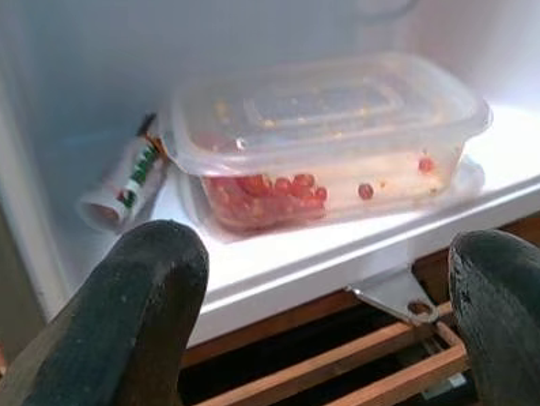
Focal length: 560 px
Find the depth of pixel (154, 154). Answer in a sentence.
Relative to the camera, pixel (154, 154) sits at a depth of 37.3 cm.
Need depth of the small tube seen at (123, 184) from the camera. Answer in a sentence.
The small tube seen at (123, 184) sits 34.5 cm from the camera.
How far away from the viewer does pixel (151, 235) sit? Answer in a sentence.
Measured from the camera, pixel (151, 235) is 9.0 cm away.
What depth would a depth sensor at the camera report for pixel (259, 98)? Answer in a sentence.
The distance between the lens and pixel (259, 98) is 36.4 cm.
Which of pixel (70, 285) and pixel (460, 288) is at the front, depth-wise? Answer in a sentence.
Looking at pixel (70, 285) and pixel (460, 288), what sits nearer the lens is pixel (460, 288).
